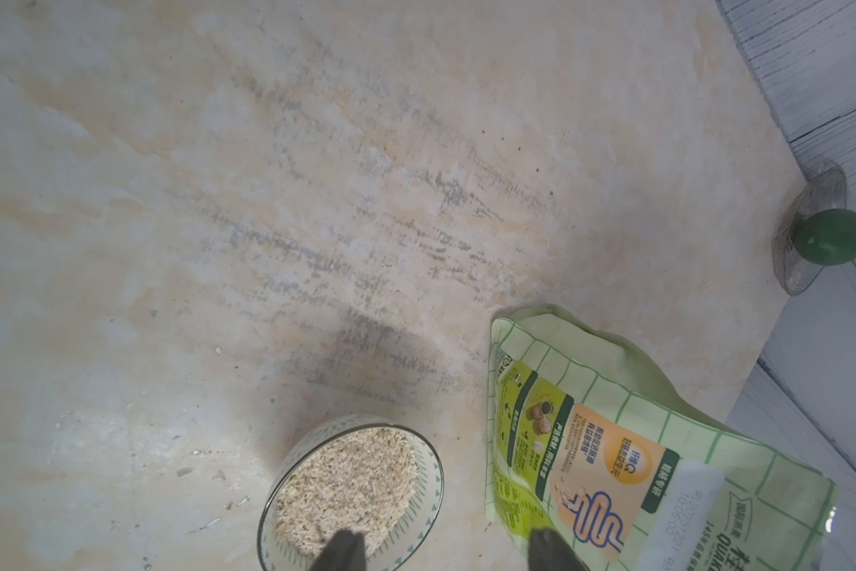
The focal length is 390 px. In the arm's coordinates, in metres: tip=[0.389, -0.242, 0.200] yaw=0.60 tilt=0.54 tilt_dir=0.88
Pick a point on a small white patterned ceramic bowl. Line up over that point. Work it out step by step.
Small white patterned ceramic bowl: at (285, 563)
Where the gripper would land: (290, 319)
Gap right in the image ≈ -0.026 m
Gap up in the image ≈ -0.126 m
Image right, in the arm's axes = (cos(yaw), sin(yaw)) = (cos(0.60), sin(0.60)) = (0.825, 0.565)
Image up, in the arm's axes = (-sin(yaw), cos(yaw)) = (-0.565, 0.825)
Move = gap right × image right + gap up × image up = -0.026 × (0.825, 0.565) + (-0.126) × (-0.565, 0.825) = (0.050, -0.119) m
New position = tip + move = (0.389, -0.242) + (0.050, -0.119) = (0.439, -0.361) m
Distance to move = √(0.050² + (-0.119)²) = 0.129 m
Already lined up (within 0.02 m)? 0.129 ≥ 0.02, so no
